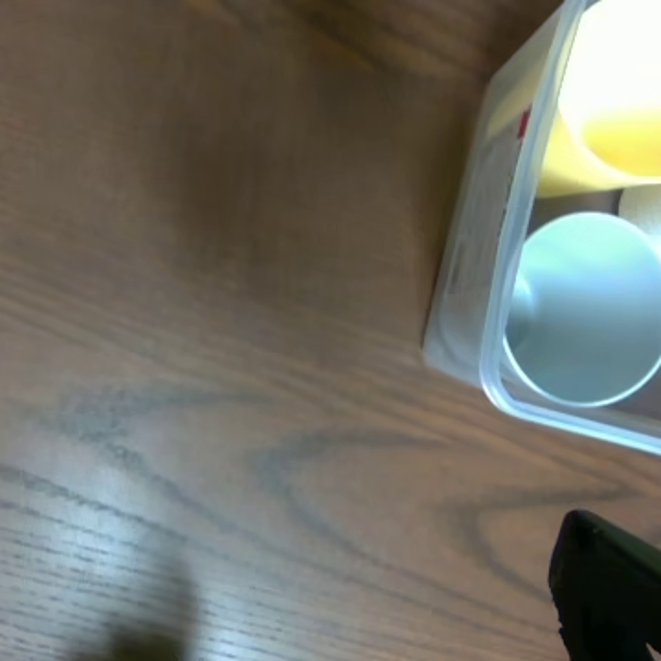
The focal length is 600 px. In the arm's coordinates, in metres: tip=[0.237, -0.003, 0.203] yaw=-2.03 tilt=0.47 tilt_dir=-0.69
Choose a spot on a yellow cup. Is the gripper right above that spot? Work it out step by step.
Yellow cup: pixel (649, 85)
Spot straight below the gripper: (209, 395)
Offset right in the picture ≈ 0.184 m
Offset up in the picture ≈ 0.141 m
Picture right, in the arm's axes = (cos(yaw), sin(yaw)) = (cos(-2.03), sin(-2.03)) = (-0.443, -0.896)
Picture up, in the arm's axes = (-sin(yaw), cos(yaw)) = (0.896, -0.443)
Move = offset right × picture right + offset up × picture up = 0.184 × (-0.443, -0.896) + 0.141 × (0.896, -0.443) = (0.045, -0.227) m
Target = tip + move = (0.237, -0.003) + (0.045, -0.227) = (0.282, -0.230) m
Length of the move = √(0.045² + (-0.227)²) = 0.231 m
Lined up (within 0.02 m)? 0.231 ≥ 0.02, so no
